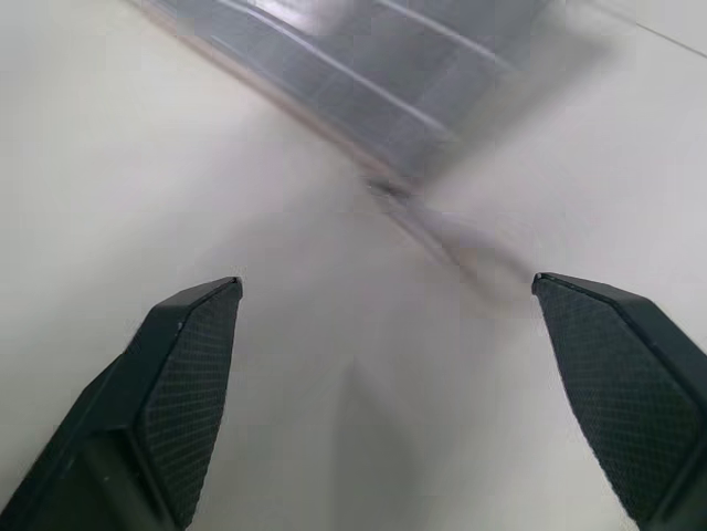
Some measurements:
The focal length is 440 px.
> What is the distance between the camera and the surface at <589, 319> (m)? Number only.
0.080
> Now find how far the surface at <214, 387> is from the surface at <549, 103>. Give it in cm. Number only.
17.6
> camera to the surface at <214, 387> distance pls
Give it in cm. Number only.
8.2
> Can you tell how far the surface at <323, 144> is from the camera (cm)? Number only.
18.4
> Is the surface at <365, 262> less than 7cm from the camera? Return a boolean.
false
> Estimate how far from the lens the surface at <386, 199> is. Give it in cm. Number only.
16.9
